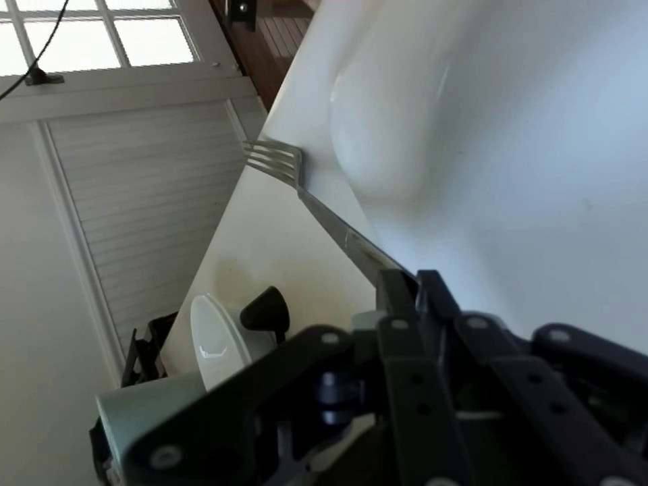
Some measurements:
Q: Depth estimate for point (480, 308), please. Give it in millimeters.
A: Around 197 mm
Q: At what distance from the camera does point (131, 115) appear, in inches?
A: Around 82.2 in
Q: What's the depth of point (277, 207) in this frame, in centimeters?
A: Around 34.0 cm
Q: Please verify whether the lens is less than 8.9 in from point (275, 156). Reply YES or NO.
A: NO
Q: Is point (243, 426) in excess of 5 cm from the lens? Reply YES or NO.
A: YES
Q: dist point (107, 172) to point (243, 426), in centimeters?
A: Around 205.4 cm
